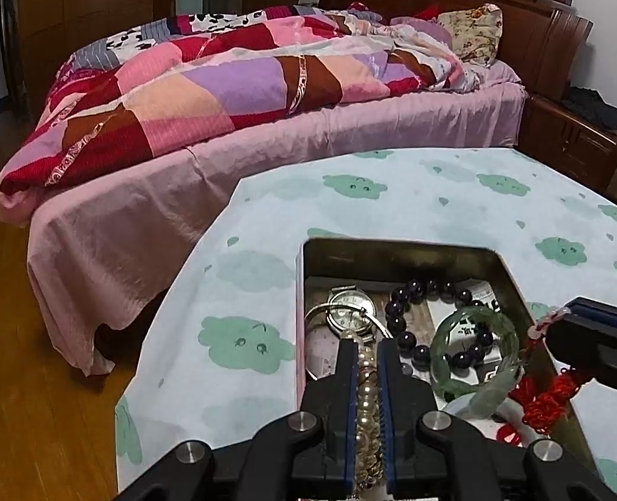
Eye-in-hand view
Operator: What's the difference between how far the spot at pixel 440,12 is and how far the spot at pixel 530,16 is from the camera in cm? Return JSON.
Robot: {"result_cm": 32.6}
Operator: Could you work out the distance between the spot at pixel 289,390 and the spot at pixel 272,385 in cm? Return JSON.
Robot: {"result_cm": 1.1}
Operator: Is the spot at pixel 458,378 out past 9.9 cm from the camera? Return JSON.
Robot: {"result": true}
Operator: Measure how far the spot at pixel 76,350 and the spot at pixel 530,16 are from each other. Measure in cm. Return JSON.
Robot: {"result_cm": 221.8}
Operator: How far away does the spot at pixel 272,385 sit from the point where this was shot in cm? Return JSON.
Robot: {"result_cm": 20.3}
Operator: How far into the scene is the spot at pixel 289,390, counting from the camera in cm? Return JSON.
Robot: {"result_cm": 20.1}
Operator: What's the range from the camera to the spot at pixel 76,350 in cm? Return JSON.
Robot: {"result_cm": 72.9}
